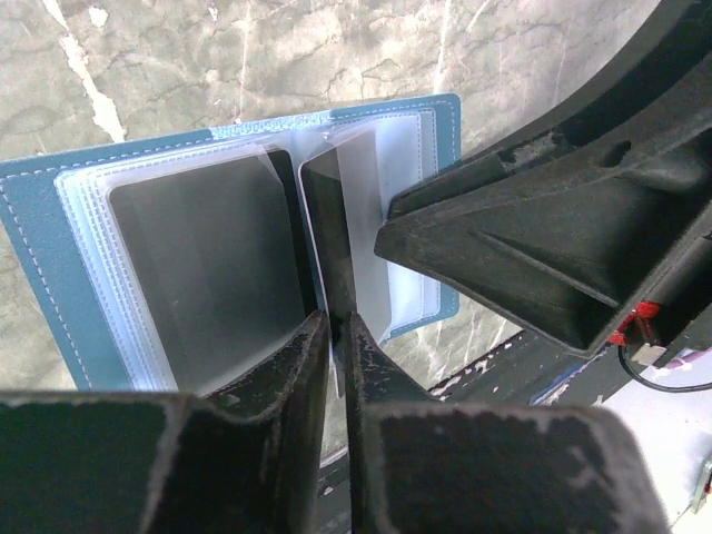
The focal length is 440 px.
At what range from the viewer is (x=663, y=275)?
4.60 inches

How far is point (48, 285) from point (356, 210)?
0.101 meters

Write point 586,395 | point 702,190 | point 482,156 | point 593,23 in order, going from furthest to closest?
point 586,395, point 593,23, point 482,156, point 702,190

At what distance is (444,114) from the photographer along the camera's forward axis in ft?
0.594

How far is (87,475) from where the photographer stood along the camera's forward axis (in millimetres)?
29

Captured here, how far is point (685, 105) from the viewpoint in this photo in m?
0.099

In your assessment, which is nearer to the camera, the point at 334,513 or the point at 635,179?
the point at 635,179

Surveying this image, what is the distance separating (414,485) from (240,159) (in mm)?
127

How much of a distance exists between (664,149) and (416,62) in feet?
0.318

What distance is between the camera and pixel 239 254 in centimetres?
14.4

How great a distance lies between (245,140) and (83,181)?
4.9cm

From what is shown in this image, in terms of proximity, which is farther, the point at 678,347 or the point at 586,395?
the point at 586,395

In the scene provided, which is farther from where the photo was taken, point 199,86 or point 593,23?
point 593,23

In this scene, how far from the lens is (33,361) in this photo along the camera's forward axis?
0.438 ft

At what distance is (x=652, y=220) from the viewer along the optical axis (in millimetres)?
121

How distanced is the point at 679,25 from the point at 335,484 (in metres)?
0.228

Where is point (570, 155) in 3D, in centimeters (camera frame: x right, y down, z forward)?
(6.1, -3.2, 12.2)

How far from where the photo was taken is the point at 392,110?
0.550 ft

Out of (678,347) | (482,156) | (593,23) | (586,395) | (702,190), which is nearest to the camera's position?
(702,190)

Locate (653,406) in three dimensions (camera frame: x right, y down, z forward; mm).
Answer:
(294, 135, 425)

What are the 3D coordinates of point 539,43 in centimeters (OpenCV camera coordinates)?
(8.4, -10.3, 19.6)

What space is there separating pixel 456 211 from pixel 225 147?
0.251ft

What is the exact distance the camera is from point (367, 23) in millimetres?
152
